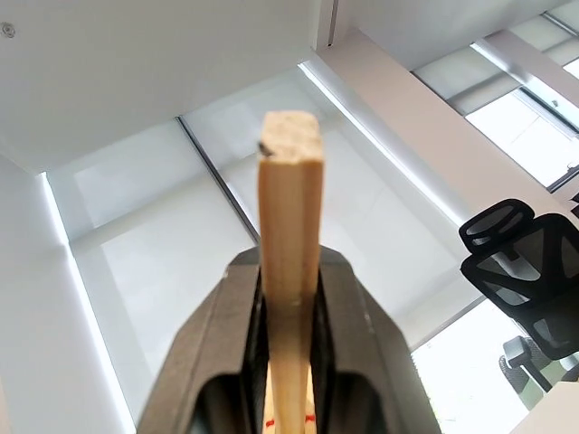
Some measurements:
(1) Is the pale square-ended wooden bar @ x=290, y=271 farther from the camera than pixel x=526, y=314, or is it the other way around?
Solution: pixel x=526, y=314
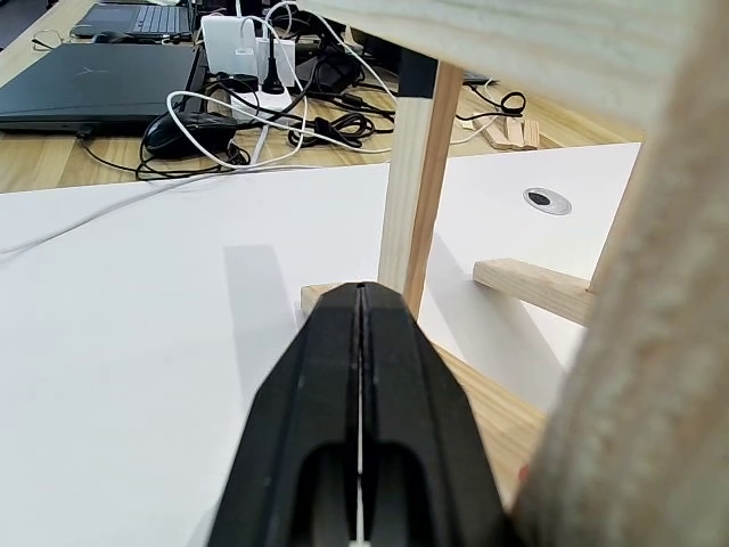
(2) Is pixel x=550, y=55 farther from the camera than the round disc @ x=547, y=199, or is it the other way around?
Solution: round disc @ x=547, y=199
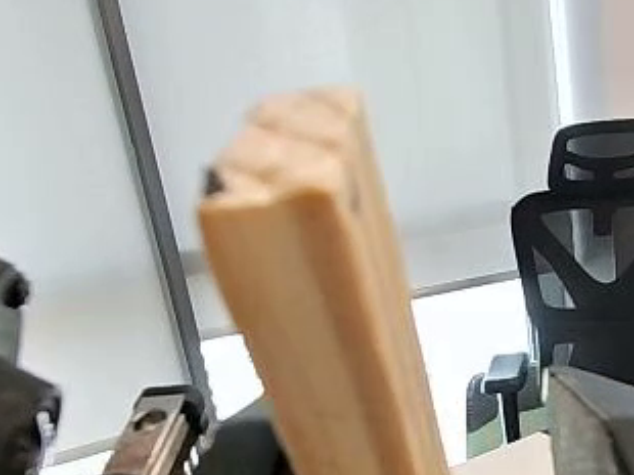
(3) Is pixel x=170, y=269 farther from the camera than the thinner wooden bar @ x=338, y=371, or is it the other way around?
Solution: pixel x=170, y=269
